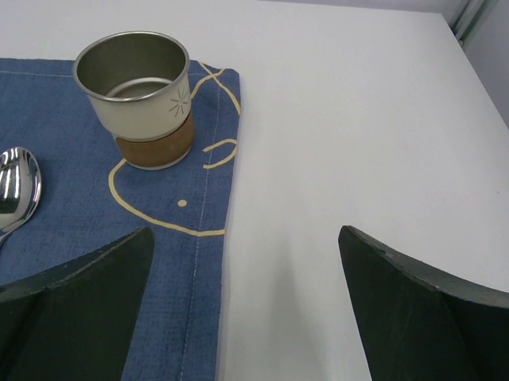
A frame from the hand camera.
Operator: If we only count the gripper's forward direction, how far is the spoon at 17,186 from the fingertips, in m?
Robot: about 0.070 m
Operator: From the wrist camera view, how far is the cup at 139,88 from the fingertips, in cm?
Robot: about 17.7 cm
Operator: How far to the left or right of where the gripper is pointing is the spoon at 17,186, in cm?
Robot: left: 17.1 cm
